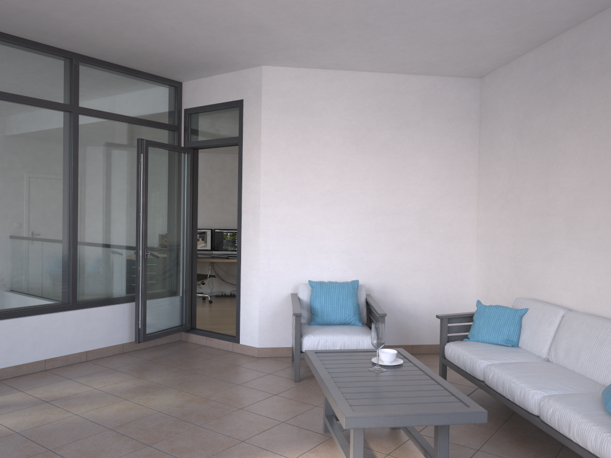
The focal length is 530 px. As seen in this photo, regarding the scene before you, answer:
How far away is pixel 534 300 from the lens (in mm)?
4244

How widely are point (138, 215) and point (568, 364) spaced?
3.93 meters

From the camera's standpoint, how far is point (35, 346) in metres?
4.64

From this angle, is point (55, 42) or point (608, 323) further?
point (55, 42)

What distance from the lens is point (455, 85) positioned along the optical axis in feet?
18.1

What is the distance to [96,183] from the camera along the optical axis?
16.9ft

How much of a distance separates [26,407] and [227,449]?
1.67 m

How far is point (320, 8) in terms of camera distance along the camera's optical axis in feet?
12.4

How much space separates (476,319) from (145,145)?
347 centimetres

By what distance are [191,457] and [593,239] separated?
3.10 meters

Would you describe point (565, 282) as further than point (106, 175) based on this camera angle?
No

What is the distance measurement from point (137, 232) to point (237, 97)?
1.70m

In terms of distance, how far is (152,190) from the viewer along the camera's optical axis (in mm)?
5353

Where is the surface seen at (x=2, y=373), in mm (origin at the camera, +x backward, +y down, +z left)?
(-4425, 1210, 2537)

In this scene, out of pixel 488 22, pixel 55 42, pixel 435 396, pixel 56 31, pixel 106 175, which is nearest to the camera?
pixel 435 396

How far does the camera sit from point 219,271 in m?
9.99

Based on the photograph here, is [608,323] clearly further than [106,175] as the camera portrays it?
No

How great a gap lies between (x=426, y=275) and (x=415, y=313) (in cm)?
41

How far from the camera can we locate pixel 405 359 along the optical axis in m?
3.51

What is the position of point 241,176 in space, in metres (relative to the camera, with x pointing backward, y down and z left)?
(-5.40, -0.54, 0.65)

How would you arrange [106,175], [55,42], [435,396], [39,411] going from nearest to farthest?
1. [435,396]
2. [39,411]
3. [55,42]
4. [106,175]

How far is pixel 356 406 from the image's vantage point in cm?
261

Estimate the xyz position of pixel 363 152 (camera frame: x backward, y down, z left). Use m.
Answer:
(-5.39, -0.78, -0.59)
